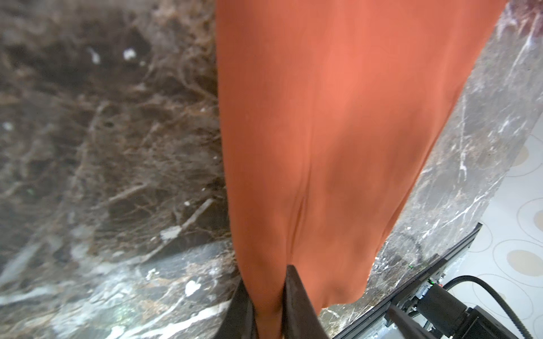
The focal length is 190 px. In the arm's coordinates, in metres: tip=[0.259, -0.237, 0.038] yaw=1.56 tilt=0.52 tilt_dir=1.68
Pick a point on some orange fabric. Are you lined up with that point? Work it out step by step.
Orange fabric: pixel (337, 132)
Where the gripper would land: (247, 240)
Offset right in the image ≈ 0.046 m
Offset up in the image ≈ 0.061 m
Image right, in the arm's axes = (cos(yaw), sin(yaw)) = (cos(1.56), sin(1.56)) = (0.011, 1.000)
Image up, in the arm's axes = (-sin(yaw), cos(yaw)) = (-1.000, 0.011)
Move = offset right · image right + offset up · image up = 0.046 · (0.011, 1.000) + 0.061 · (-1.000, 0.011) = (-0.060, 0.047) m
New position = tip + move = (0.259, -0.237) + (-0.060, 0.047) = (0.199, -0.190) m
Distance to move = √((-0.060)² + 0.047²) = 0.076 m
Lined up (within 0.02 m)? 0.076 ≥ 0.02, so no
